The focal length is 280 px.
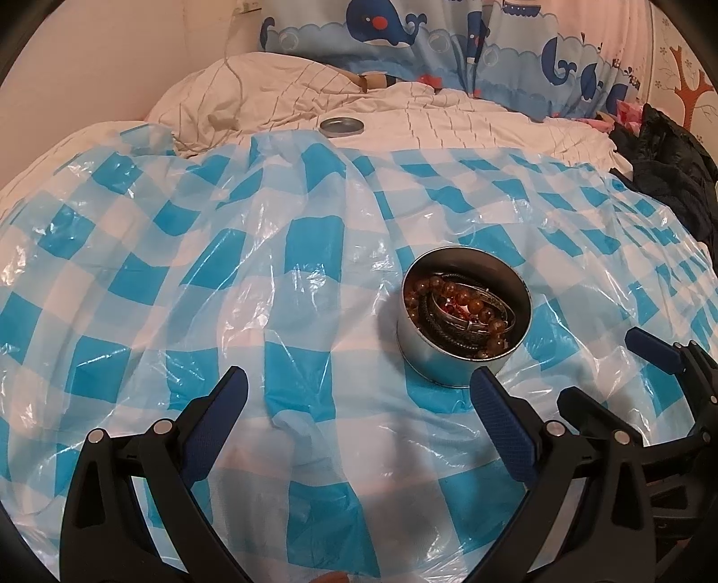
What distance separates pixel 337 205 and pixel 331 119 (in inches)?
18.69

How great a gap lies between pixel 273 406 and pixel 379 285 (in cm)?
12.7

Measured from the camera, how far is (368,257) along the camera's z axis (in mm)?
235

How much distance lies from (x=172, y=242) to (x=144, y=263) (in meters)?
0.050

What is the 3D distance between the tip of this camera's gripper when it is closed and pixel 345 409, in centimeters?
6.4

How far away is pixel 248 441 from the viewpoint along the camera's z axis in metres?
0.148

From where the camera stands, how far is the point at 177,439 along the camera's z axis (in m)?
0.061

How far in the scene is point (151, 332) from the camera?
179 mm

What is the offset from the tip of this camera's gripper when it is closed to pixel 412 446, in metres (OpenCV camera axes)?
(0.035, 0.062, 0.021)

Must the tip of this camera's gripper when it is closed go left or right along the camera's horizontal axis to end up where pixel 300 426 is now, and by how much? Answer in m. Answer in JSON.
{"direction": "left", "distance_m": 0.034}

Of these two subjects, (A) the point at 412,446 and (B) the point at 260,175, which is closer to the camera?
(A) the point at 412,446

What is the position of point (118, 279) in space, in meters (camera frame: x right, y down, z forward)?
(-0.233, -0.013, 0.196)

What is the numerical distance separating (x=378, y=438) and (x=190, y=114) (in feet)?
2.218

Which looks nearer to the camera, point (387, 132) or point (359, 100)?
point (387, 132)

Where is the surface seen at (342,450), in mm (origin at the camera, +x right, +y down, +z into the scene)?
(-9, 98, 150)

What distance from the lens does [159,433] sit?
59 mm

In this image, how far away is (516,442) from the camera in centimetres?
6.8

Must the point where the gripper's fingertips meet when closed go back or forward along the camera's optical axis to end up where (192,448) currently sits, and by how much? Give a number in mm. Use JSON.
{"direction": "back", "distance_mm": 68}

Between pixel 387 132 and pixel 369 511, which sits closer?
pixel 369 511

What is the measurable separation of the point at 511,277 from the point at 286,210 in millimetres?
203

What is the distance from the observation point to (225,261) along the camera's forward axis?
0.725ft

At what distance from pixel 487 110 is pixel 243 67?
769 millimetres

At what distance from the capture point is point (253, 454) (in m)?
0.138

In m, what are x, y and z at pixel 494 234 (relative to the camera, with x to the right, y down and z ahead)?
(0.147, -0.061, 0.265)

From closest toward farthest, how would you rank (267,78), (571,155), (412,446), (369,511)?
(369,511) → (412,446) → (571,155) → (267,78)

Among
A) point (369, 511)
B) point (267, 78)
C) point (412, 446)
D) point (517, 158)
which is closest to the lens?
point (369, 511)

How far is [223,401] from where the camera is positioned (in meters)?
0.088
